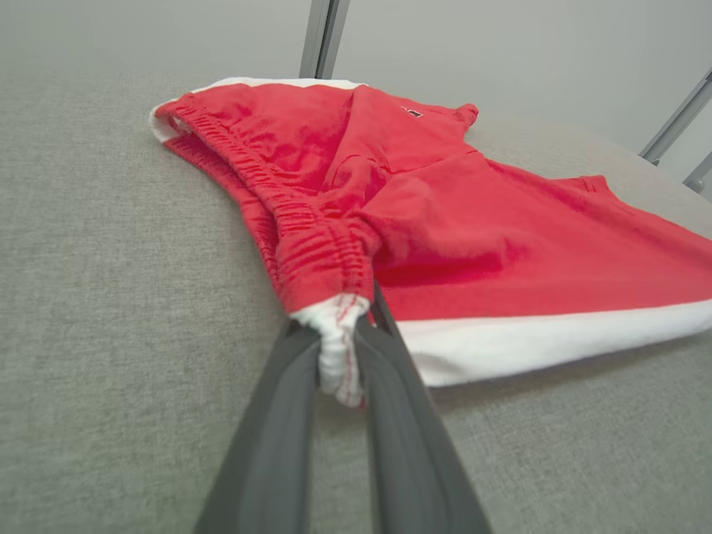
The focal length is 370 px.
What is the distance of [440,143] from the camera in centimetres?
28.2

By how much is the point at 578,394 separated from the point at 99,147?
0.899 ft

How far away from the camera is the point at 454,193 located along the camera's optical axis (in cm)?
23.5

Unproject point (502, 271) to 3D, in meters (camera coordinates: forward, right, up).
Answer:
(0.195, 0.078, -0.002)

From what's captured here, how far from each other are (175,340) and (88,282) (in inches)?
1.67

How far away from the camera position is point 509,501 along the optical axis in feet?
0.431

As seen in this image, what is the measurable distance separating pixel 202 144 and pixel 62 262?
9.8 centimetres

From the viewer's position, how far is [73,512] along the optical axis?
0.310 feet

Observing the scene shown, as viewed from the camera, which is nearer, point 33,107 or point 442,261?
point 442,261

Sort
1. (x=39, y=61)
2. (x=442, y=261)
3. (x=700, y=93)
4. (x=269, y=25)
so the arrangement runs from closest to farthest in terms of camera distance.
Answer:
(x=442, y=261) → (x=39, y=61) → (x=269, y=25) → (x=700, y=93)

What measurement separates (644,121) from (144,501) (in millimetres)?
1304

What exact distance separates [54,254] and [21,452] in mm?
75

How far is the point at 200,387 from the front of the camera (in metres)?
0.123

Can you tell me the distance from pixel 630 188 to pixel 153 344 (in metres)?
0.439

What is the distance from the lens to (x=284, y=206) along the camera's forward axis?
0.515 feet

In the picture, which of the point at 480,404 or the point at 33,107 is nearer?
the point at 480,404

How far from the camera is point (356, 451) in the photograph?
126 millimetres

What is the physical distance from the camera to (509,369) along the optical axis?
0.150 metres

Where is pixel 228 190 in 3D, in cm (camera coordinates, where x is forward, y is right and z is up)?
(18.0, -6.5, 3.9)

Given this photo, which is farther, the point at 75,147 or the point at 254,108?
the point at 254,108

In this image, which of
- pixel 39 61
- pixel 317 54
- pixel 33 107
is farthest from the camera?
pixel 317 54

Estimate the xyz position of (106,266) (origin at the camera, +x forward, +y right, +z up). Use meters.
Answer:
(0.141, -0.100, 0.000)

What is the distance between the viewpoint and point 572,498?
13.9cm
